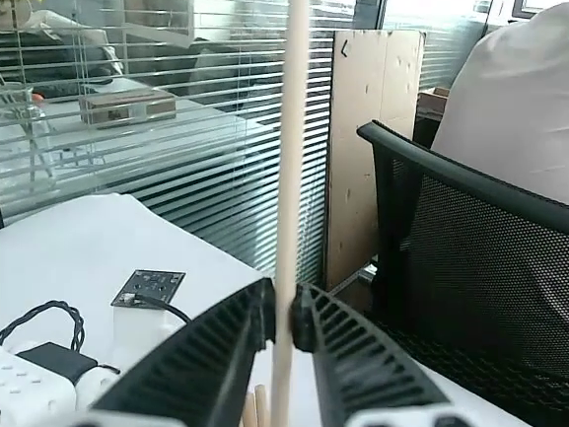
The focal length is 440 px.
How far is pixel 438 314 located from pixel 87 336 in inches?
18.04

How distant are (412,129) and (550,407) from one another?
3.010 ft

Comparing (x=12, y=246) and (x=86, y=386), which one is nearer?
(x=86, y=386)

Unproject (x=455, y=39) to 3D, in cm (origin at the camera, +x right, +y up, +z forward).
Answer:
(57.5, 58.5, 149.1)

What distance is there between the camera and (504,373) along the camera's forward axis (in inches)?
22.93

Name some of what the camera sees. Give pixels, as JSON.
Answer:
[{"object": "chopstick", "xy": [289, 172]}, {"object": "mesh office chair", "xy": [471, 249]}]

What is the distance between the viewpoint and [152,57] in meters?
0.726

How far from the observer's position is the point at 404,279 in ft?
2.184

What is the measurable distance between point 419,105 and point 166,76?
36.01 inches

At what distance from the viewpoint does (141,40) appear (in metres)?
0.704

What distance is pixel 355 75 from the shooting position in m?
1.040

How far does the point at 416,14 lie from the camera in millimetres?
1244

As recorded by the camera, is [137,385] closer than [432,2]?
Yes

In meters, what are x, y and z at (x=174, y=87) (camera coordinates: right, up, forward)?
(-0.188, 0.216, 0.774)

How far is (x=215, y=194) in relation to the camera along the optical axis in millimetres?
924

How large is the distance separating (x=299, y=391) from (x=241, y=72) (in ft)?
2.105

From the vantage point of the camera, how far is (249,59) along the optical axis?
2.862 feet

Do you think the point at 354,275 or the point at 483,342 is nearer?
the point at 483,342
